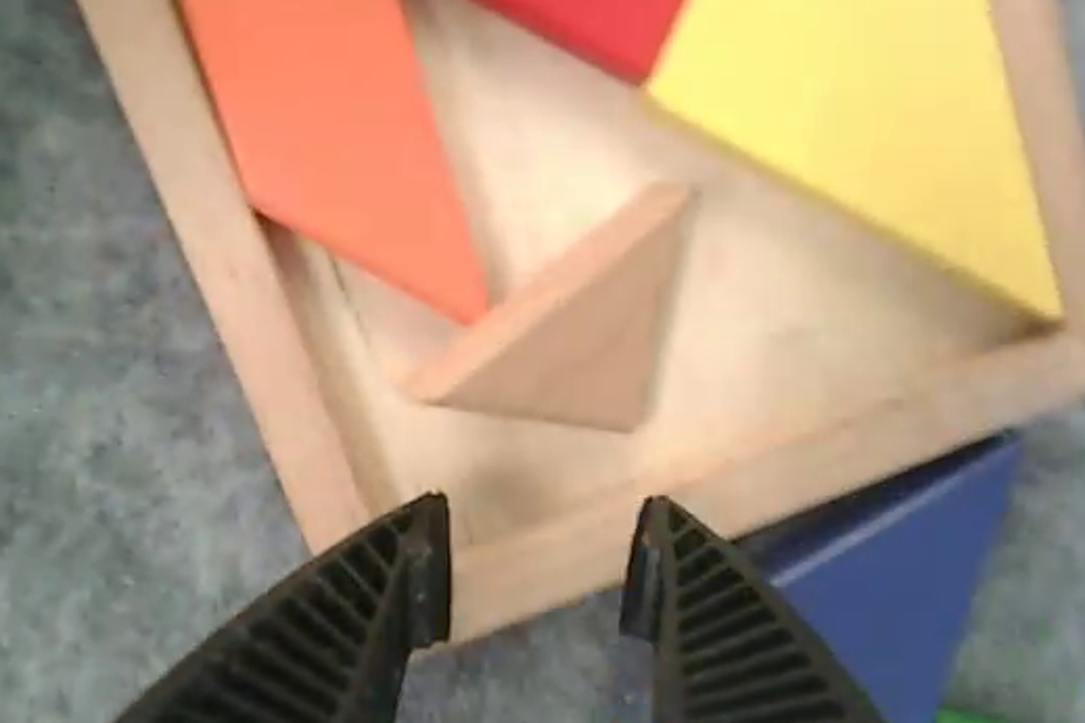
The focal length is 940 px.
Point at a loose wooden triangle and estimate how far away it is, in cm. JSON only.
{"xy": [565, 327], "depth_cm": 12.6}
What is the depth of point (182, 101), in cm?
11.7
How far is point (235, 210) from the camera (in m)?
0.119
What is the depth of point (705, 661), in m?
0.095
